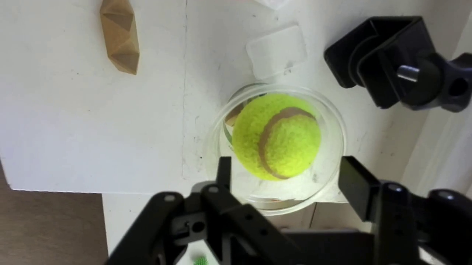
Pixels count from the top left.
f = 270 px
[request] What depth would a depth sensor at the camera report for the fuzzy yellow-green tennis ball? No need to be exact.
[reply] about 0.17m
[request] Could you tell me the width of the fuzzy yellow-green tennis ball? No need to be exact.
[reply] about 0.06m
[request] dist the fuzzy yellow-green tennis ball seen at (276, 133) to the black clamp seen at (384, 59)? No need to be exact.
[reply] about 0.10m
